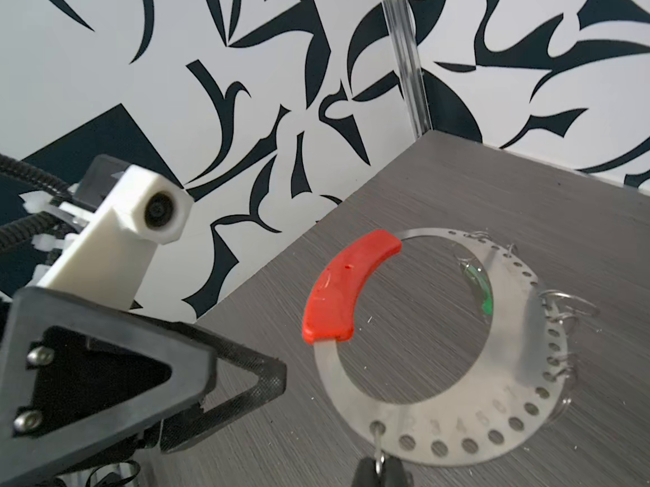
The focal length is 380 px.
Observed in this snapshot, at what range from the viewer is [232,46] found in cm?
60.3

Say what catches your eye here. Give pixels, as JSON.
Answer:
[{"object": "whole keyring", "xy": [517, 351]}, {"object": "red plastic sleeve", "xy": [349, 289]}]

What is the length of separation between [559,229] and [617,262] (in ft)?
0.28

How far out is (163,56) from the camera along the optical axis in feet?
1.86

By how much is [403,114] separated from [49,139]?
23.40 inches

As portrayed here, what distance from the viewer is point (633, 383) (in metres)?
0.32

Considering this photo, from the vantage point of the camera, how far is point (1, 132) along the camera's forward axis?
515 millimetres

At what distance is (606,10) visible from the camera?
422mm

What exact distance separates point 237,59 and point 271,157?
0.15m

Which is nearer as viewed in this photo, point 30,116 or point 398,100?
point 30,116

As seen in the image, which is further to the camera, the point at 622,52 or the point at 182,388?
the point at 622,52

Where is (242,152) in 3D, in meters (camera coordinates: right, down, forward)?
(-0.134, -0.141, 0.670)

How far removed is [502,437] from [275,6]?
0.66 metres

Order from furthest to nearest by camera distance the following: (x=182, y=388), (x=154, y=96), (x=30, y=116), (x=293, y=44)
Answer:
(x=293, y=44)
(x=154, y=96)
(x=30, y=116)
(x=182, y=388)

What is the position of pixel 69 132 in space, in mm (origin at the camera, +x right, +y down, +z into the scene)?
(-323, -132, 548)

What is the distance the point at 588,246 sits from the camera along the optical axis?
0.44 meters

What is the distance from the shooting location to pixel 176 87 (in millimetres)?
586

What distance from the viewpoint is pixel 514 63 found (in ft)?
1.85
